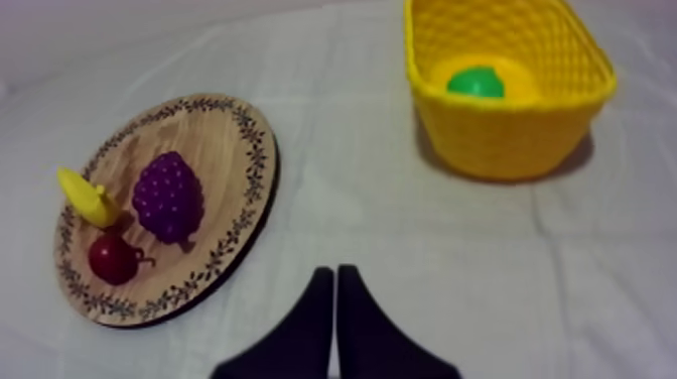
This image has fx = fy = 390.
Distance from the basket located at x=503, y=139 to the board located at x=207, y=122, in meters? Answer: 0.343 meters
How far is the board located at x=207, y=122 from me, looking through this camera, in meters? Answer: That's 0.457 meters.
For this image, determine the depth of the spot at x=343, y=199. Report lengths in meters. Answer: The depth is 0.358 meters.
